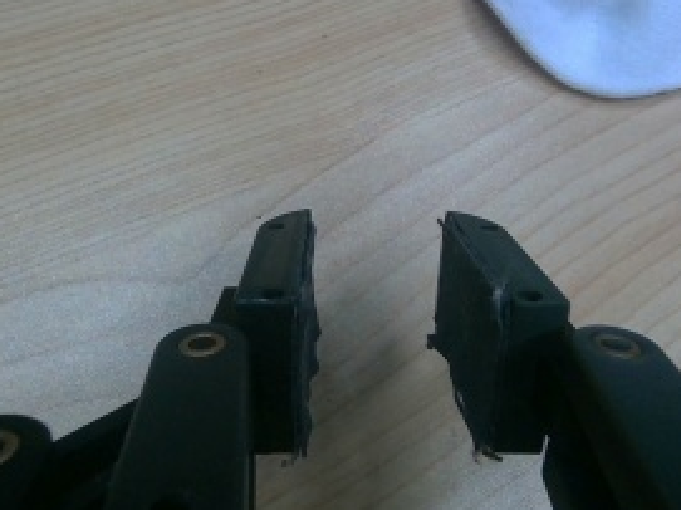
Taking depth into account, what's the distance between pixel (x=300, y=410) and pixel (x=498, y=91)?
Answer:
roughly 0.110 meters
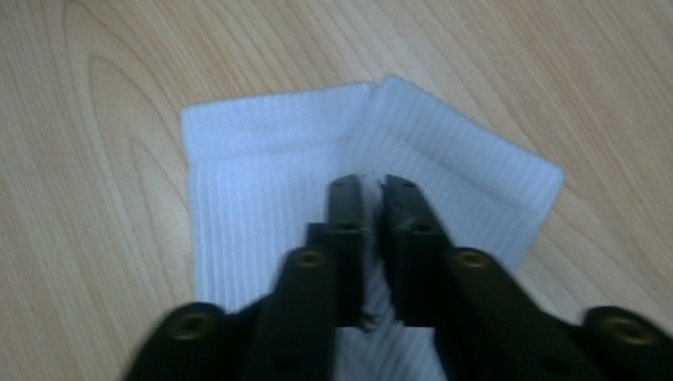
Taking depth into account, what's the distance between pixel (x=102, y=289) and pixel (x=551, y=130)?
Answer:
roughly 0.172 meters
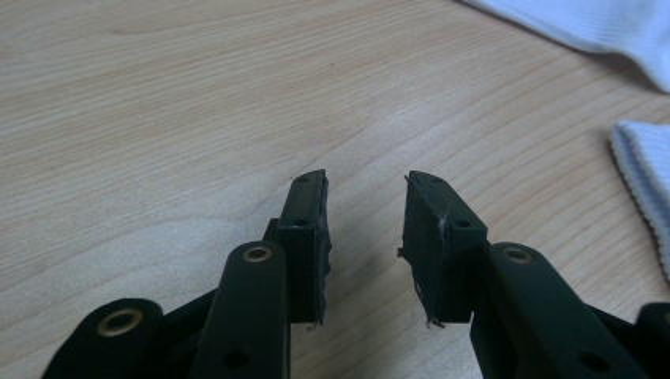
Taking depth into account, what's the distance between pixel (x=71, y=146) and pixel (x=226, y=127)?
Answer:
roughly 0.059 meters
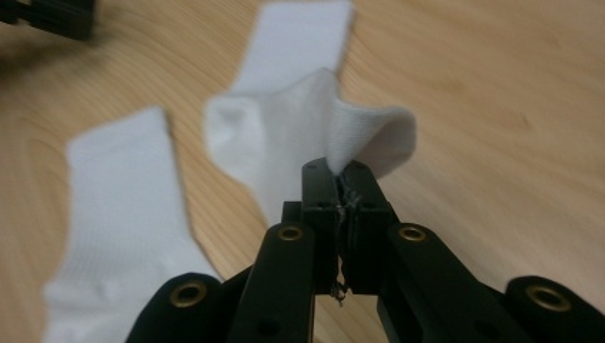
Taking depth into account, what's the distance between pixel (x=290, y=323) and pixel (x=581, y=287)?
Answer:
roughly 0.155 meters
